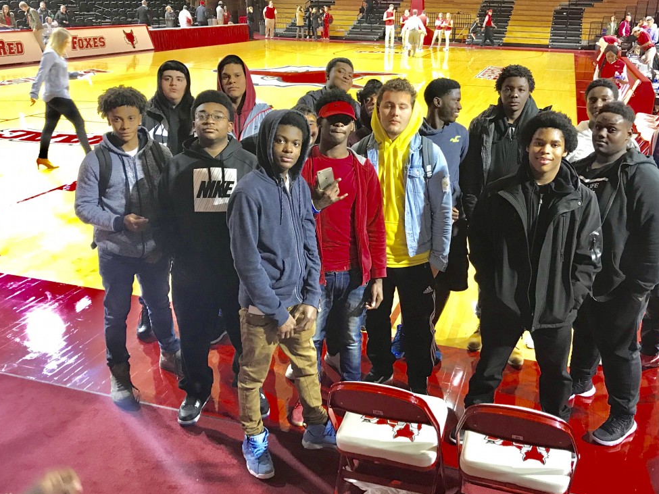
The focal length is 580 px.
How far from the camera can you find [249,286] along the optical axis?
2.51 metres

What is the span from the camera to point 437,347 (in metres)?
3.85

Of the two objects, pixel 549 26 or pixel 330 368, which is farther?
pixel 549 26

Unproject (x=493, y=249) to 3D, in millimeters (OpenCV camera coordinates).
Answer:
(739, 9, 2589)

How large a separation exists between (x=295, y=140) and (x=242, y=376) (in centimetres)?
110

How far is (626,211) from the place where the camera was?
2.60 metres

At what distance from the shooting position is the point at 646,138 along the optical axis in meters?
7.07

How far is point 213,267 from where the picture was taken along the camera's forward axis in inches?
115

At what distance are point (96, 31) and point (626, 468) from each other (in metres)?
19.4

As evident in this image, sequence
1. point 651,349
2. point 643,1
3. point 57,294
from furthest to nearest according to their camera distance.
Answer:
point 643,1, point 57,294, point 651,349

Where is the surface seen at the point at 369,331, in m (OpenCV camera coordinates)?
(0.23, 0.48, 3.36)

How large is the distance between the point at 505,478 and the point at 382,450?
1.54 feet

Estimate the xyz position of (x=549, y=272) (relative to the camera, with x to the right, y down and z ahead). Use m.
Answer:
(0.96, 0.11, 2.49)

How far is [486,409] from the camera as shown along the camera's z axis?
80.5 inches

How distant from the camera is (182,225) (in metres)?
2.90

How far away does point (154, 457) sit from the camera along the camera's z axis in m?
2.94

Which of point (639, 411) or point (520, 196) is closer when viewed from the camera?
point (520, 196)

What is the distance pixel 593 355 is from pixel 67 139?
840cm

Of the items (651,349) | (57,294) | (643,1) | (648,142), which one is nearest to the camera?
(651,349)

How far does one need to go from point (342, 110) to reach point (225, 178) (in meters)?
0.65

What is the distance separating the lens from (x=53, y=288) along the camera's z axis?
15.5 feet

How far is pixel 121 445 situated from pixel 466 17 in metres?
28.0

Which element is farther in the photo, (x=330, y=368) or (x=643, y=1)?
(x=643, y=1)
